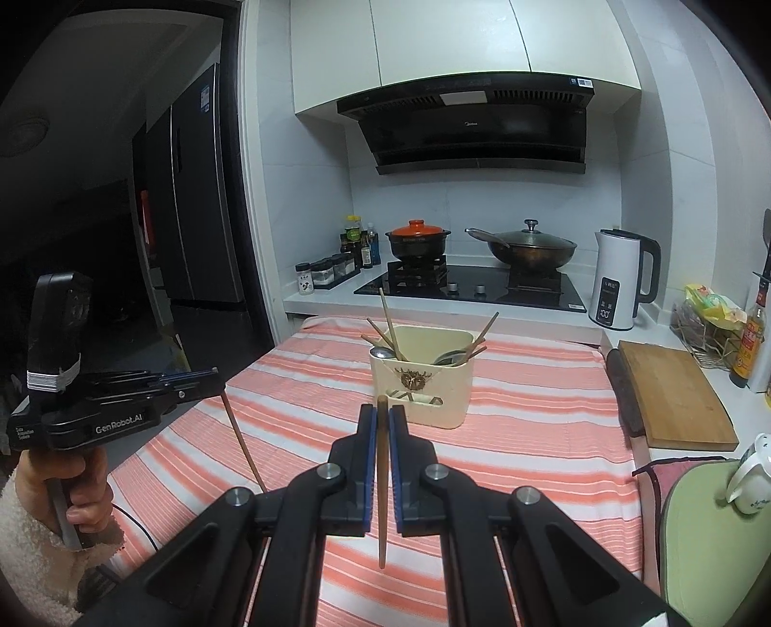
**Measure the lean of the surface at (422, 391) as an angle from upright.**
1 degree

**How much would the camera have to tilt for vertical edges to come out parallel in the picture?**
22 degrees

